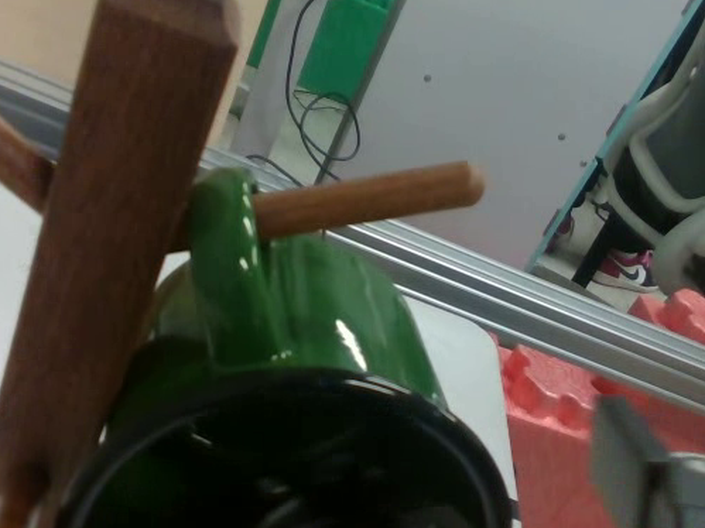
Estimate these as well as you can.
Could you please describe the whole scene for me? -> A shiny green mug with a dark interior hangs from a peg on a brown wooden stand, above a white surface. Behind it are a metal rail, a grey panel and a loose dark cable. Pinkish-red foam-like material is on the right, and a patterned shoe can be seen further back.
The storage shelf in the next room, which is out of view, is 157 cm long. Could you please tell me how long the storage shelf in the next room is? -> 157 cm
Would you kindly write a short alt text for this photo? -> A glossy green mug with a dark interior hangs by its handle on a wooden peg.
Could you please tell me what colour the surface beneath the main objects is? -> White
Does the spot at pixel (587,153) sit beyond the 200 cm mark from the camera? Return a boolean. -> false
